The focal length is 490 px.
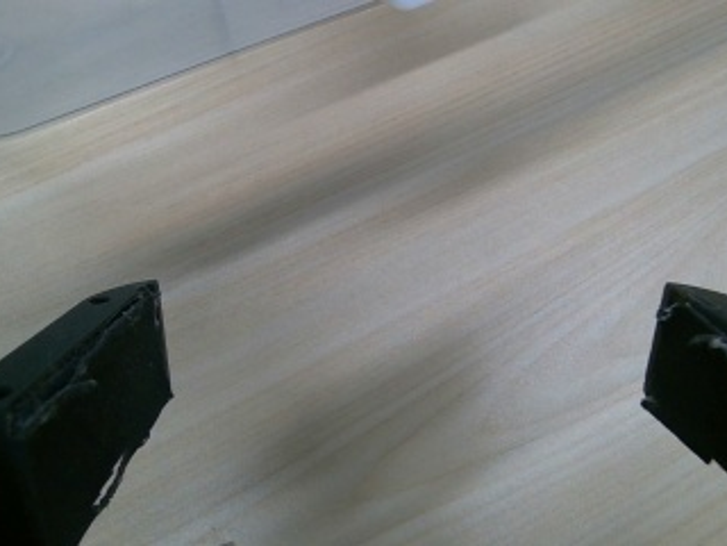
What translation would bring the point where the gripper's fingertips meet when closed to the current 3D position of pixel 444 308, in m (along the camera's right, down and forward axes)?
(0.014, 0.003, 0.031)

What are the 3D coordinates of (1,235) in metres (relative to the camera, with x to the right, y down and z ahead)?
(-0.103, -0.011, 0.139)

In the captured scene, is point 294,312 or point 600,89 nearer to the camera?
point 294,312

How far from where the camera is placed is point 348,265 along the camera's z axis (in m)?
0.145

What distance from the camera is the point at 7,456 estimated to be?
57mm

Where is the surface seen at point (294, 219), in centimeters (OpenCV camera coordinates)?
(-2.1, -1.6, 14.6)

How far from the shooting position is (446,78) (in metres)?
0.158

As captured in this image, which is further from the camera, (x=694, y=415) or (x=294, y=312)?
(x=294, y=312)

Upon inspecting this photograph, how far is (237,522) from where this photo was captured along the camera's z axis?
13.0cm

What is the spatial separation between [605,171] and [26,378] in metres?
0.159

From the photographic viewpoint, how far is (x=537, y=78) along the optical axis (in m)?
0.161

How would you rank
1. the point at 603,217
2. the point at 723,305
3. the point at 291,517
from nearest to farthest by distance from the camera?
1. the point at 723,305
2. the point at 291,517
3. the point at 603,217

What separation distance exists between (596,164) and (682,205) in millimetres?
31

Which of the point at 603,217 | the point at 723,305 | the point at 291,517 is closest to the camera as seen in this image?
the point at 723,305

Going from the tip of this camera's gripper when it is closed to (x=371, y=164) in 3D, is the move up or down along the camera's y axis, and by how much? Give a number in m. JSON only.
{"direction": "up", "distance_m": 0.041}

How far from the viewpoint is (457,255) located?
0.485 feet

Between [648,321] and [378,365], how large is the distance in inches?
3.29

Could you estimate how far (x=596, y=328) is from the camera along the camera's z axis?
0.147 m

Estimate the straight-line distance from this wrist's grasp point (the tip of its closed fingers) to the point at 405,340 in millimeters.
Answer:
31

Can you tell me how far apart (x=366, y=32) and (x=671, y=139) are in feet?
0.345

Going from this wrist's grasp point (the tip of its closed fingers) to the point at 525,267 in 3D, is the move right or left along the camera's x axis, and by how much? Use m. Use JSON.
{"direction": "right", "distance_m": 0.040}

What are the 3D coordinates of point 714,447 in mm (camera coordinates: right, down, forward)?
(54, 27, 75)

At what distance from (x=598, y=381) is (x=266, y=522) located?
4.00 inches

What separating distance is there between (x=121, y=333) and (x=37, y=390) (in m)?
0.017

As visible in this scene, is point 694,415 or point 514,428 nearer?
point 694,415

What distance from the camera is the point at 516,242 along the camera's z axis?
0.150 meters

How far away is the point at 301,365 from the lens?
5.46 inches
